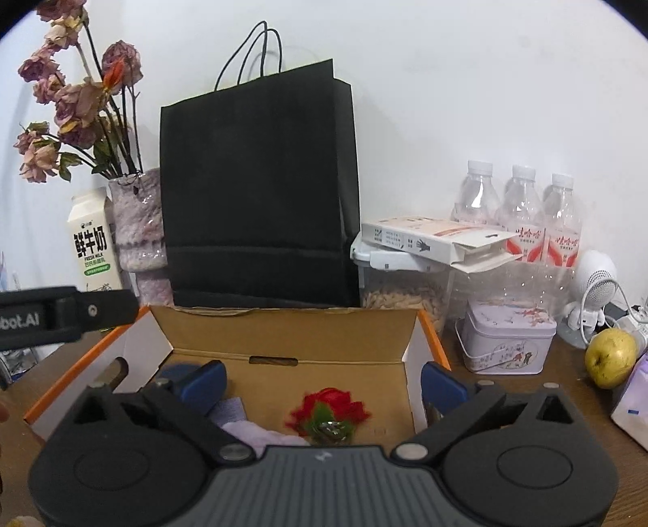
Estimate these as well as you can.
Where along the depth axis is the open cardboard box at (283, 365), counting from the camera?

33.2 centimetres

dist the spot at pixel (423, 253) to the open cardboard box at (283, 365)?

19.3 centimetres

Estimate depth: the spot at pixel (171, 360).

33.7 centimetres

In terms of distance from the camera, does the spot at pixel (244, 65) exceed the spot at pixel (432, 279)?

yes

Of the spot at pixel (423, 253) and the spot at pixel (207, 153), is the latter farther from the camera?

yes

